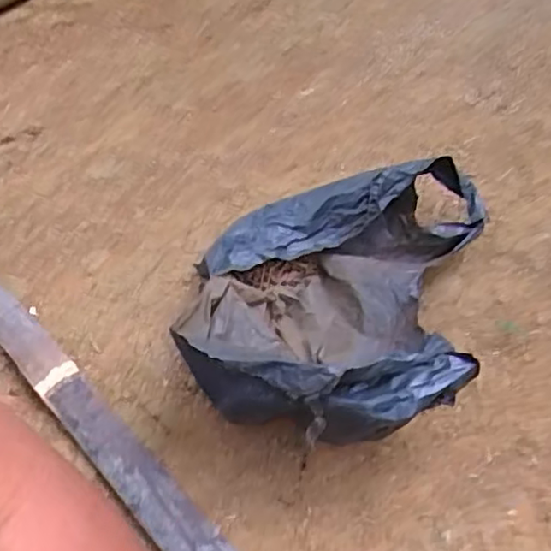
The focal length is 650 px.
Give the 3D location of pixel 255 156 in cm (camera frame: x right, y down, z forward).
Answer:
(-2.3, -13.6, 74.5)

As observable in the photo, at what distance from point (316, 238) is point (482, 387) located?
19.0 cm

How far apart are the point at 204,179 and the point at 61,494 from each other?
0.53m

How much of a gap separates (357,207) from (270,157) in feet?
0.63

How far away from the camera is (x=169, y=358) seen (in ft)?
1.85

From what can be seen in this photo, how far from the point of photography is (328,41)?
2.917 feet

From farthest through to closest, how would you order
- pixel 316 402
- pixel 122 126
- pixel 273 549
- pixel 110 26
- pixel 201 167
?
pixel 110 26
pixel 122 126
pixel 201 167
pixel 273 549
pixel 316 402

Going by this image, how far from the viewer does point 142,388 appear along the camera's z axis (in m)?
0.55

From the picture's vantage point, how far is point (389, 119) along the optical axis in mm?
742

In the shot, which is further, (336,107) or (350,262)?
(336,107)

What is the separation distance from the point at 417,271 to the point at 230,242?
0.16m

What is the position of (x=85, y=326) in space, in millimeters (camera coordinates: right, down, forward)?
(-172, 46, 600)

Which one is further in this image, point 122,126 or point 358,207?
point 122,126

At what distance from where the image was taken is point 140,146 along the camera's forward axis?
0.79 m

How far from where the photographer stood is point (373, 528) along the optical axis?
453 mm

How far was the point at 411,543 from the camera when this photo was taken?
1.442 ft

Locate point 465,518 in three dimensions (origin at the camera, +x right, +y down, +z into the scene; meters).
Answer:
(0.131, 0.167, 0.449)

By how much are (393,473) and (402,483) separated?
0.036 feet

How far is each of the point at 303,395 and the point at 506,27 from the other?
0.68 metres

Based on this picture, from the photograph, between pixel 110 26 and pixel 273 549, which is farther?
pixel 110 26

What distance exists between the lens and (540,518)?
0.45 meters

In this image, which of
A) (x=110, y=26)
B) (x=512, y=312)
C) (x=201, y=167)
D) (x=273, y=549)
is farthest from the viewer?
(x=110, y=26)

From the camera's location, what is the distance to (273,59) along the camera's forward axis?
87.6 centimetres
